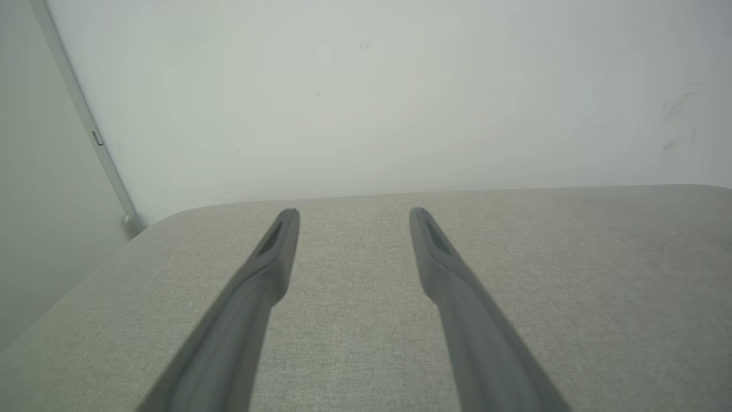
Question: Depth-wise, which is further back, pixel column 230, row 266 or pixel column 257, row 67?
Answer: Pixel column 257, row 67

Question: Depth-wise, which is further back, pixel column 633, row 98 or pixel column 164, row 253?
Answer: Pixel column 633, row 98

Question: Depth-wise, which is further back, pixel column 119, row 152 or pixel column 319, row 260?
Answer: Pixel column 119, row 152

